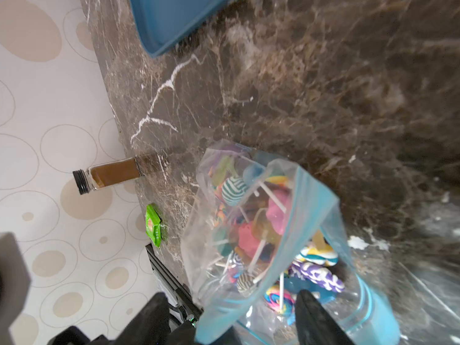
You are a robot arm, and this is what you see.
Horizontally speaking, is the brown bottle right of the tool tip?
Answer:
Nope
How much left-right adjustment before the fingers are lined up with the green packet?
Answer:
161 mm to the left or so.
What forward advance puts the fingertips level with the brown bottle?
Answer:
281 mm.
